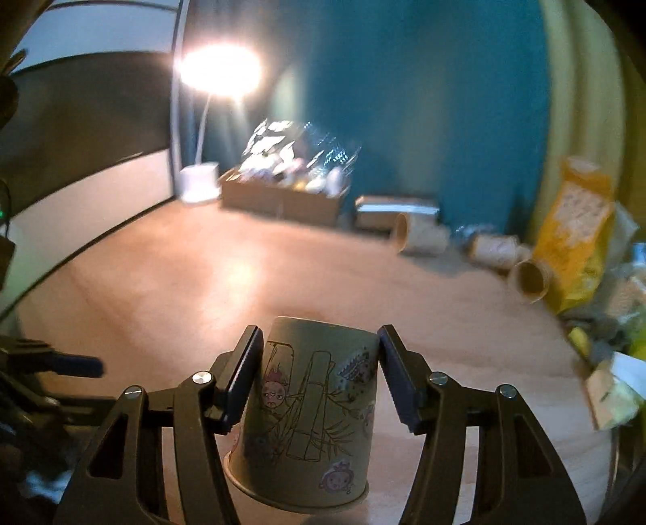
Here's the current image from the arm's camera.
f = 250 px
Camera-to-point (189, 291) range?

27.2 cm

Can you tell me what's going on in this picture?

A black two-fingered gripper holds an upside-down printed paper cup over a table, with a lit lamp, a box of wrapped items, more cups and a yellow bag in the background.

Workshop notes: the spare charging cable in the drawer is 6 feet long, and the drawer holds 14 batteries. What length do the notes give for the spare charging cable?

The spare charging cable is 6 feet long.

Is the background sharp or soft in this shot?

Soft and a bit blurry.

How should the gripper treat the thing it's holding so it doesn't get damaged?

Squeeze it gently, since a paper cup can crush easily.

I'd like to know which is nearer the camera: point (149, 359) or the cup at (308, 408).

The cup at (308, 408)

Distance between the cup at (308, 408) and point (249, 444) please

3.2 cm

